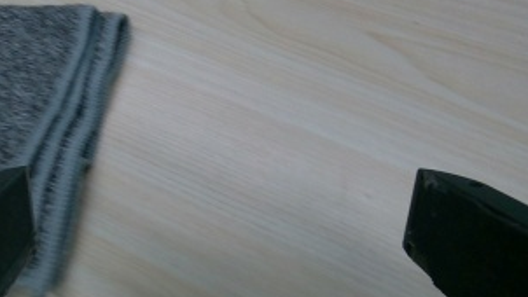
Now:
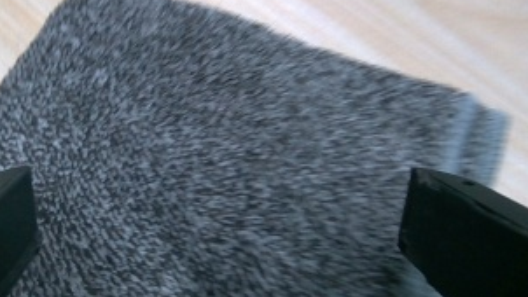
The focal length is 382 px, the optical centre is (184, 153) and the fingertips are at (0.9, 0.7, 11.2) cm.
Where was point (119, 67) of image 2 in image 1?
out of view
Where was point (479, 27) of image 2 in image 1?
out of view
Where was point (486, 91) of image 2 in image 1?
[133, 9]
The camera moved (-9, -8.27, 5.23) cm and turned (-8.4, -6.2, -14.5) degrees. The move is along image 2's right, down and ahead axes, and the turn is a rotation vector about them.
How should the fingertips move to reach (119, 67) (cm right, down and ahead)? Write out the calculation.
Match in image 1: out of view, so can't triangulate
Depth: about 12.7 cm
Right of the camera = (x - centre x) * depth / focal length = (119 - 184) * 12.7 / 382 = -2.2 cm
Down from the camera = (y - centre y) * depth / focal length = (67 - 153) * 12.7 / 382 = -2.9 cm
From the fingertips = (right, down, depth) - fingertips = (-2.2, -2.9, 12.7) - (0.9, 0.7, 11.2) = (-3.1, -3.6, 1.5) cm
Would closing now pinch that exact spot? no
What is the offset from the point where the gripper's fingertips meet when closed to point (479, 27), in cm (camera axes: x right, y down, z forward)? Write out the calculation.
Match in image 1: out of view, so can't triangulate
Depth: about 14.4 cm
Right of the camera: about 11.3 cm
Down from the camera: about -4.8 cm
From the fingertips = (right, down, depth) - fingertips = (11.3, -4.8, 14.4) - (0.9, 0.7, 11.2) = (10.4, -5.5, 3.2) cm
Would closing now pinch that exact spot? no
